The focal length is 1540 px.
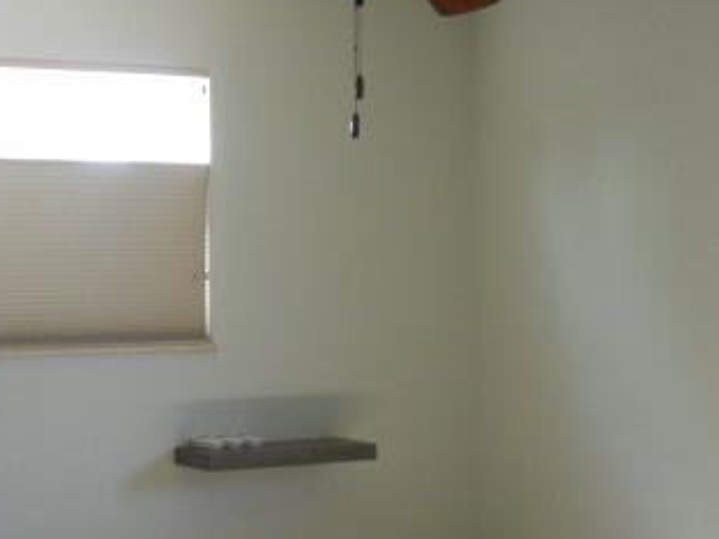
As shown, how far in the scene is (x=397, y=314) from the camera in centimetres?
526

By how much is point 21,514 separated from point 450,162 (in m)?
1.91

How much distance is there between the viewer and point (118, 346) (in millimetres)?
4765

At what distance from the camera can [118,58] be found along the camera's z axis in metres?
4.77

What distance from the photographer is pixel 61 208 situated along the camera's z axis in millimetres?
4699

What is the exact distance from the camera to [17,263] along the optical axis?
464 cm

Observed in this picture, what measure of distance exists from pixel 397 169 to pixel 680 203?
3.66 feet

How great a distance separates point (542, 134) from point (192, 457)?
1.54 meters

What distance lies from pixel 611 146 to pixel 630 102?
15 cm

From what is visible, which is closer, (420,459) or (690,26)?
(690,26)

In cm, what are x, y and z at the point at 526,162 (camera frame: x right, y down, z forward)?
(55, -35, 515)

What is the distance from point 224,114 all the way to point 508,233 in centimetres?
104

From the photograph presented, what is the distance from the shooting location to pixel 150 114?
488cm

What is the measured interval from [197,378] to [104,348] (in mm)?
334

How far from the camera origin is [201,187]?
16.2 feet

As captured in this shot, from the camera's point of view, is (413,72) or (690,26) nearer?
(690,26)

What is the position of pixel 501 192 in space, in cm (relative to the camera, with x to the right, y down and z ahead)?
(48, -26, 528)

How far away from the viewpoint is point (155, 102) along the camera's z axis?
4.90 meters

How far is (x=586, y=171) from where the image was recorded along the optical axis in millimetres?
4873

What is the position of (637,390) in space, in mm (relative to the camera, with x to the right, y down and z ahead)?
(828, 364, 4667)
